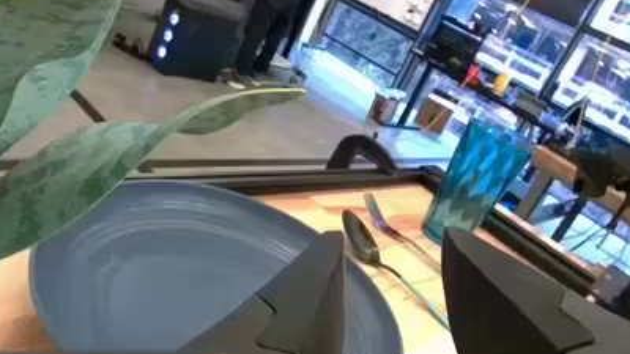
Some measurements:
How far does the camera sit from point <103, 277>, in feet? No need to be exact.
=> 1 foot.
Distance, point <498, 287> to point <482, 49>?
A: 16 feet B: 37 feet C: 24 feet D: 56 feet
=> A
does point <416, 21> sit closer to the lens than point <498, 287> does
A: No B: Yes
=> A
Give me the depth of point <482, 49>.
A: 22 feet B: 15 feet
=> B
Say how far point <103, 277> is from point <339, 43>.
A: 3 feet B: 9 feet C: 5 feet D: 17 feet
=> D
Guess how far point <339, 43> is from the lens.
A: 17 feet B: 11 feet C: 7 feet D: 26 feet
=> A
